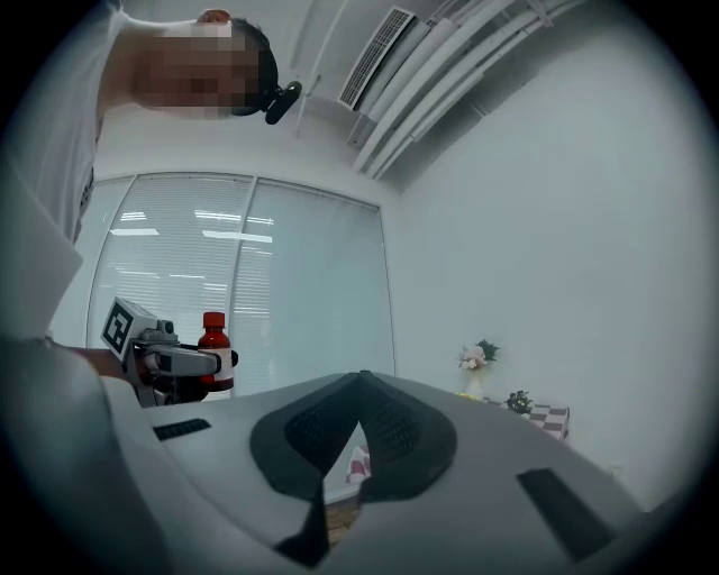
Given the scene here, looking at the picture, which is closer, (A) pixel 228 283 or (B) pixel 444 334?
(A) pixel 228 283

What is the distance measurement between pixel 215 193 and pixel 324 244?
33.79 inches

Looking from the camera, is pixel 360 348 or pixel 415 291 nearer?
pixel 360 348

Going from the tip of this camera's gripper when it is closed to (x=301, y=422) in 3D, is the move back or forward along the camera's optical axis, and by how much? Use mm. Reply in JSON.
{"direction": "back", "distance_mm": 49}

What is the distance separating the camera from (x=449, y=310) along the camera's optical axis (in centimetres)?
107.8

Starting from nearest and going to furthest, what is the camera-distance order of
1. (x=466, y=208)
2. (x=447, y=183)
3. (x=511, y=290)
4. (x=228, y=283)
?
(x=511, y=290)
(x=228, y=283)
(x=466, y=208)
(x=447, y=183)

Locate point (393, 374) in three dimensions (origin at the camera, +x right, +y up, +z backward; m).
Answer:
(0.240, -0.641, -1.149)

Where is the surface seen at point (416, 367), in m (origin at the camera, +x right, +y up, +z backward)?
(0.445, -0.652, -1.258)

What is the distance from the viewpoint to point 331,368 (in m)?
0.98

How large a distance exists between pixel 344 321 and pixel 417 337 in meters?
0.63

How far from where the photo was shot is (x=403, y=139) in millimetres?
1139

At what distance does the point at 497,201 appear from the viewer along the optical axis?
2.650ft

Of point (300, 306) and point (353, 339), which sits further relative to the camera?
point (353, 339)

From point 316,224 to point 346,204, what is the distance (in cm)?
34.0

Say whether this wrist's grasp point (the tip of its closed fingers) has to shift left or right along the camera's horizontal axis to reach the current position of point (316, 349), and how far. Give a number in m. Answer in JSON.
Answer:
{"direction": "left", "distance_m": 0.260}

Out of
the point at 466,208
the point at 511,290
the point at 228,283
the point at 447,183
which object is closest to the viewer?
the point at 511,290

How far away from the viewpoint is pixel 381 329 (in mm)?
1188

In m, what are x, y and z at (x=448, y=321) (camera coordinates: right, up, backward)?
(0.600, -0.239, -1.074)

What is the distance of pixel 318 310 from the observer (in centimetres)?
102.8

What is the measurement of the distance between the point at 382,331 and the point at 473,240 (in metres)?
0.87

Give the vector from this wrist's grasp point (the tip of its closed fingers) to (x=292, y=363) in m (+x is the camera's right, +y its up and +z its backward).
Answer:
(-0.384, -0.386, -0.782)

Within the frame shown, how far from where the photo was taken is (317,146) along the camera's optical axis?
4.340 ft

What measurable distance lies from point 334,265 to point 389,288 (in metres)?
0.45

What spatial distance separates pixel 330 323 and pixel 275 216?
0.81m

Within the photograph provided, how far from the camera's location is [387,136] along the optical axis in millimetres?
1205

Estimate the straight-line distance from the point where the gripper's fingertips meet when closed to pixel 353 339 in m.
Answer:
1.02

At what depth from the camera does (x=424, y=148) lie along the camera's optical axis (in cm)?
134.4
